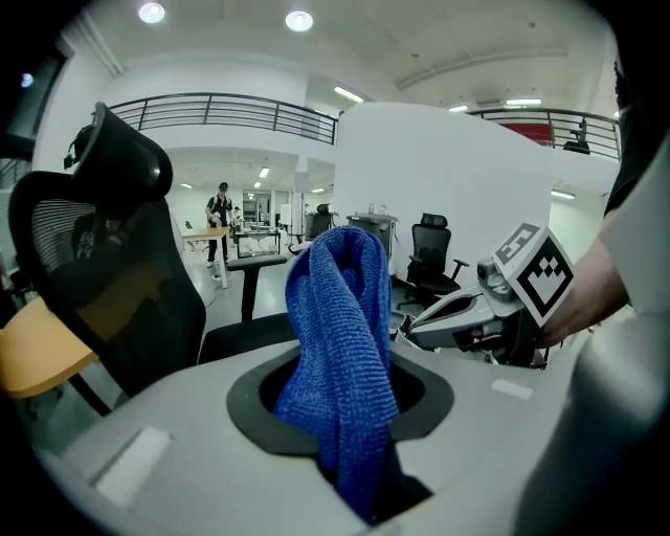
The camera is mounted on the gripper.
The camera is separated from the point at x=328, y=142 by three hundred forty-six centimetres.
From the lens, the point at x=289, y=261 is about three hundred thirty centimetres away.
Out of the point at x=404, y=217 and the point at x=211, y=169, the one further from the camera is the point at x=211, y=169.
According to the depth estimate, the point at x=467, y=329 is fourteen centimetres from the camera.
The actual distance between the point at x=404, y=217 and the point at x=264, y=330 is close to two hundred thirty-five centimetres.
